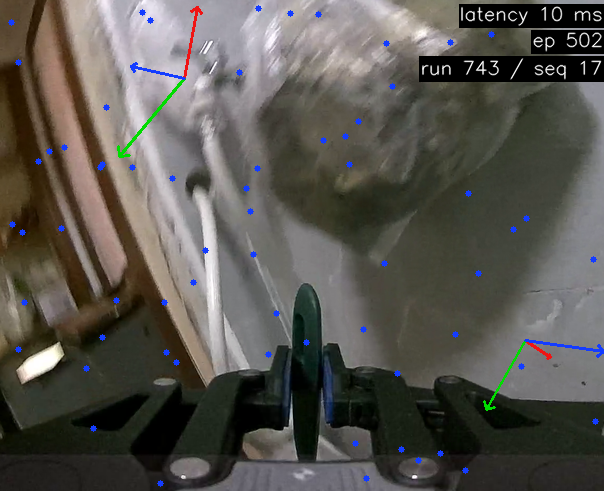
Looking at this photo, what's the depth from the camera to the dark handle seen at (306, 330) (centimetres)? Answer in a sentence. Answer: Seen from the camera, the dark handle seen at (306, 330) lies at a depth of 12.2 cm.
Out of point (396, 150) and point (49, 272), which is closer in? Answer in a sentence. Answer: Between point (396, 150) and point (49, 272), the one closer to the camera is point (396, 150).
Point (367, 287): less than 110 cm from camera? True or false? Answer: True
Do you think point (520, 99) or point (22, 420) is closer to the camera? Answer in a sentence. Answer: In this photo, of point (520, 99) and point (22, 420), the one closer to the camera is point (520, 99).
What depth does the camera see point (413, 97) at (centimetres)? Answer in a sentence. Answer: Point (413, 97) has a depth from the camera of 19.8 cm.
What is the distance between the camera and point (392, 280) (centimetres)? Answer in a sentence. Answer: The distance between the lens and point (392, 280) is 43.4 cm.
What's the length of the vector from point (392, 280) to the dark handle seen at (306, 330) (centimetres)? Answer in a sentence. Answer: Measured in 3D, the distance from point (392, 280) to the dark handle seen at (306, 330) is 32.8 cm.
